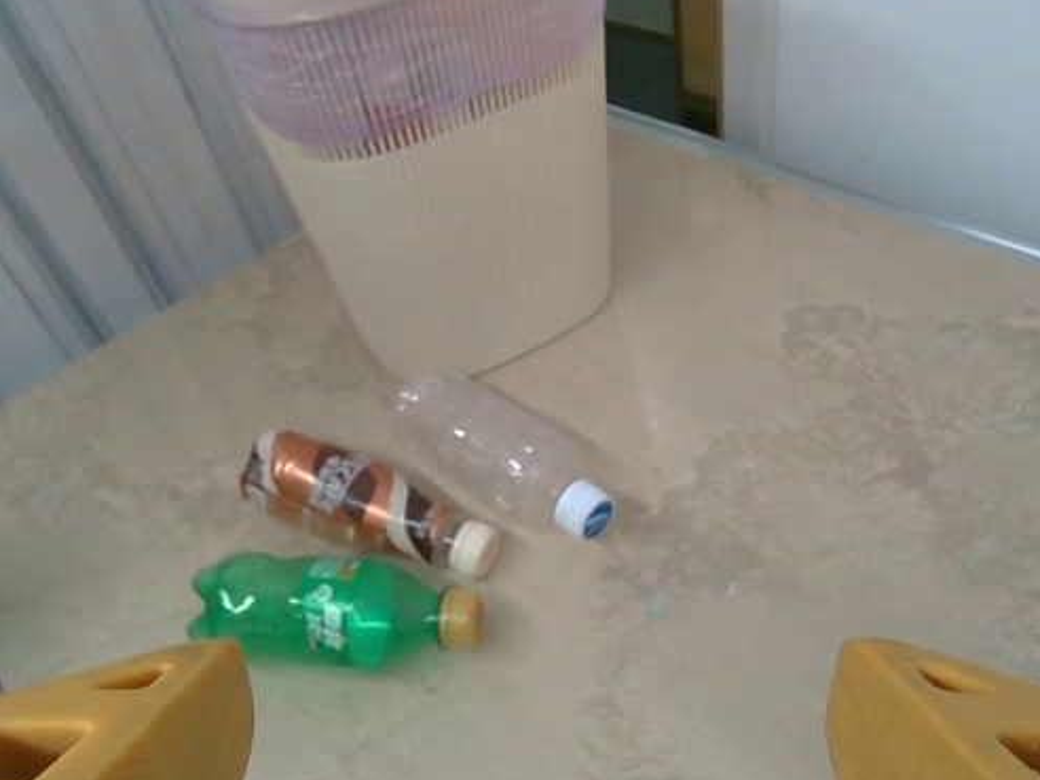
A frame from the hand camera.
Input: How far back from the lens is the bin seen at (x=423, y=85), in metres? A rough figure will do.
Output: The depth is 0.46 metres.
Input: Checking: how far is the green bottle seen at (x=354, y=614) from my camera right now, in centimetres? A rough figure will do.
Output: Roughly 43 centimetres.
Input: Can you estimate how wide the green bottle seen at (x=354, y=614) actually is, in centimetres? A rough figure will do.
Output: Probably around 5 centimetres.
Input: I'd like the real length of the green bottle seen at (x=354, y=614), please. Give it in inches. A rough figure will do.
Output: 6 inches end to end.
